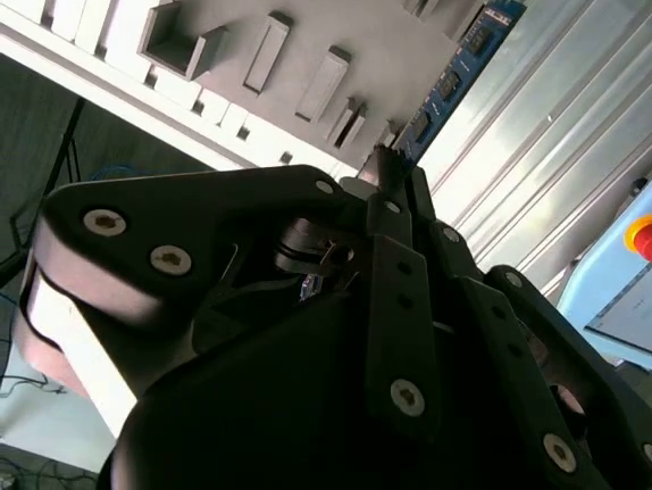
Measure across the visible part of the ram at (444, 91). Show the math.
Real size ~ 6.1 cm
Edge pixels: (403, 150), (509, 0)
Size in pixels = sqrt((509 - 403)**2 + (150 - 0)**2) = 184 px
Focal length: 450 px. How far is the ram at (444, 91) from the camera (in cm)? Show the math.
Depth = focal length * real size / size in pixels = 450 * 6.1 / 184 = 14.9 cm
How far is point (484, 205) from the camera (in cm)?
39.3
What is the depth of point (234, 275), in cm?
10.0
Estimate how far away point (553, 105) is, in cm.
34.8
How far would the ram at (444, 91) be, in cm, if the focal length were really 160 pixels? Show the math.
Depth = focal length * real size / size in pixels = 160 * 6.1 / 184 = 5.3 cm
